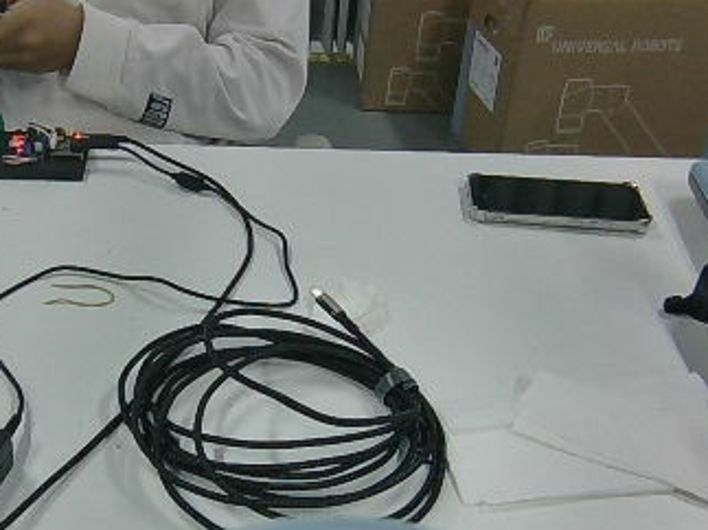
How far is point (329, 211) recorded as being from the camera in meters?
0.95

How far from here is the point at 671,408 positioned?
0.74 metres

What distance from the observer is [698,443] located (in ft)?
2.32

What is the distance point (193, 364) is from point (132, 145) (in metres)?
0.36

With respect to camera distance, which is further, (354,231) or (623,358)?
(354,231)

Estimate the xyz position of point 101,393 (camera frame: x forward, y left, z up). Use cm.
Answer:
(69.9, 17.8, -9.0)

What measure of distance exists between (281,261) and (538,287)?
215 millimetres

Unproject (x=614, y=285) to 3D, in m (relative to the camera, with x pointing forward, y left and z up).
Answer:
(0.873, -0.217, -0.019)

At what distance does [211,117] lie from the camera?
1.30 m

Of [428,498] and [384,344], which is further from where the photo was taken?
[384,344]

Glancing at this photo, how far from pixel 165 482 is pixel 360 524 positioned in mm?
508

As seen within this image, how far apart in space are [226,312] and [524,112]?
179.0cm

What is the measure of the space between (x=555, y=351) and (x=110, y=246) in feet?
1.24

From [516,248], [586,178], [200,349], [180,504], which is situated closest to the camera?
[180,504]

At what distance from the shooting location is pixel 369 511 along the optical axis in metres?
0.62

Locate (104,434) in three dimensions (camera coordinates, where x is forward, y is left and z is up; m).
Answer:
(0.658, 0.166, -0.113)

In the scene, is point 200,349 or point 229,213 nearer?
point 200,349

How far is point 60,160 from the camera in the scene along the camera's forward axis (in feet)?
3.15

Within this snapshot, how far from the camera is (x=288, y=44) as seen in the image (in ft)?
4.36

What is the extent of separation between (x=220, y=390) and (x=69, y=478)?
0.424 ft

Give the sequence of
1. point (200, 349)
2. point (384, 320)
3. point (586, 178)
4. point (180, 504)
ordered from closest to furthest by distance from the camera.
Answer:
point (180, 504)
point (200, 349)
point (384, 320)
point (586, 178)

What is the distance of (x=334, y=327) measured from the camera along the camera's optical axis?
0.79m

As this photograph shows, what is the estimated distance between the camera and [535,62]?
240.2cm
